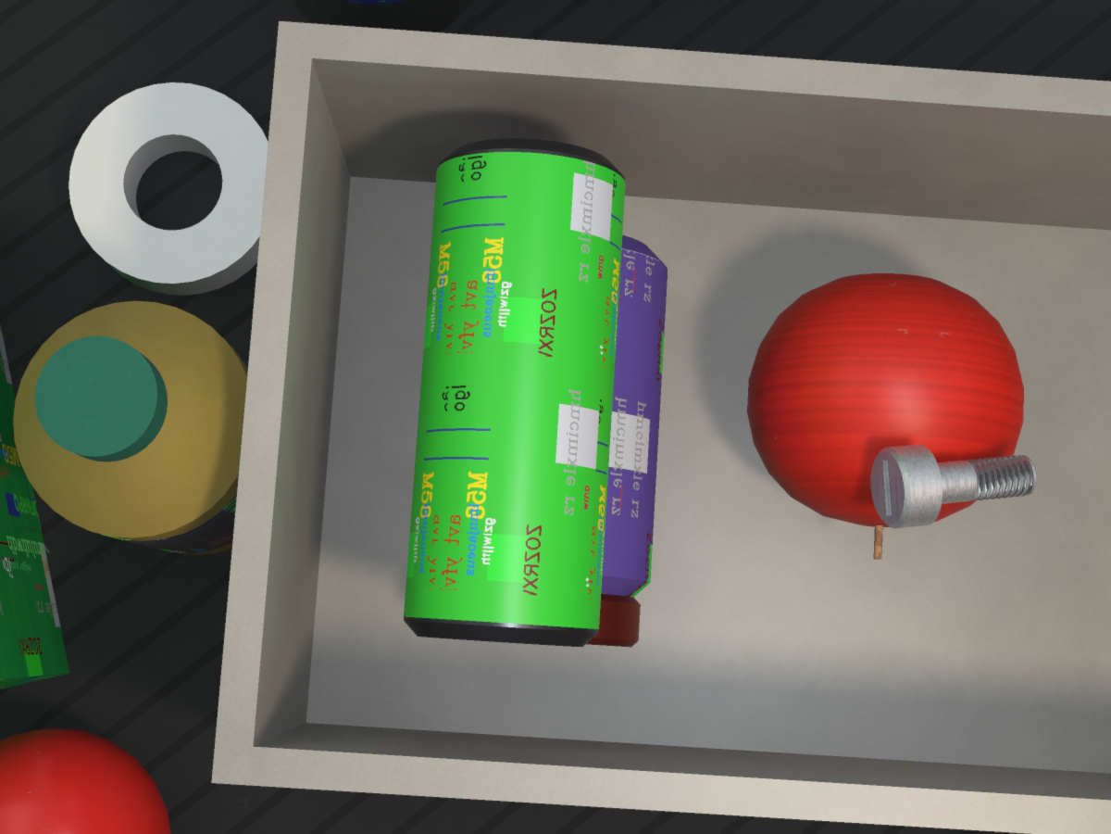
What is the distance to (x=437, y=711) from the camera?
54.4 cm

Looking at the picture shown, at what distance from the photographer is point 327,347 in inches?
20.88

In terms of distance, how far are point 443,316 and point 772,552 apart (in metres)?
0.161

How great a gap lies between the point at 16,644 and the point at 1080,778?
0.320m

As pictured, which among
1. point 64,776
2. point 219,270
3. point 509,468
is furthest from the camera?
point 219,270

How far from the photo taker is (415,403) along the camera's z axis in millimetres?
556

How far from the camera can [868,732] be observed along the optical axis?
1.795ft

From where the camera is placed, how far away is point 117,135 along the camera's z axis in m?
0.548

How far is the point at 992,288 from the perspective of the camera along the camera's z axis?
568 mm

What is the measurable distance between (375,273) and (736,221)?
0.402 feet

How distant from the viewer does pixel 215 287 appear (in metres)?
0.560

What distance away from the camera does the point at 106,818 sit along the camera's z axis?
48.3 centimetres

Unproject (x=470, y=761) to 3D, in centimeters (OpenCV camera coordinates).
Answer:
(-2.1, 8.7, 42.7)

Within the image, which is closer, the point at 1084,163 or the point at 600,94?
the point at 600,94

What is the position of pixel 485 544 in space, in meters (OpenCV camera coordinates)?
(-0.018, 0.033, 0.435)

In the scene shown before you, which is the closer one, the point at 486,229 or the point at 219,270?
the point at 486,229

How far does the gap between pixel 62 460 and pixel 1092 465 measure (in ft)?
1.086
